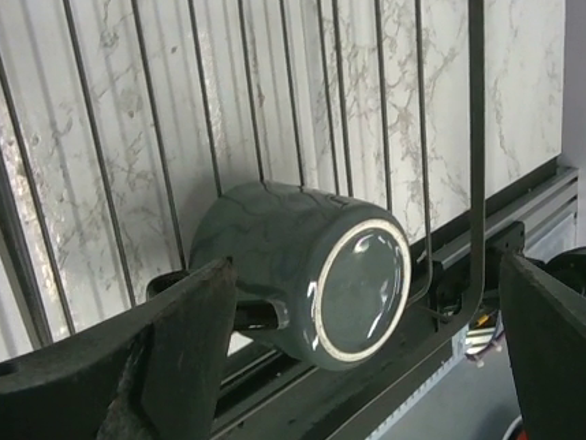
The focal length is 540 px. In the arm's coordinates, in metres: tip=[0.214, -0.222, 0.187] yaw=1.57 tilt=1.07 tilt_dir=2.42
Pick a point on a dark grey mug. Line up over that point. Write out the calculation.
Dark grey mug: at (320, 254)
Spot straight below the gripper: (89, 202)
Gap right in the picture ≈ 0.053 m
Gap up in the picture ≈ -0.019 m
Picture right, in the arm's axes = (cos(yaw), sin(yaw)) = (cos(1.57), sin(1.57)) = (0.001, 1.000)
Picture up, in the arm's axes = (-sin(yaw), cos(yaw)) = (-1.000, 0.001)
Move = gap right · picture right + gap up · picture up = 0.053 · (0.001, 1.000) + (-0.019) · (-1.000, 0.001) = (0.019, 0.053) m
Goal = tip + move = (0.214, -0.222) + (0.019, 0.053) = (0.233, -0.169) m
Length of the move = √(0.019² + 0.053²) = 0.056 m
Lined up before moving (within 0.02 m)? 0.056 ≥ 0.02, so no
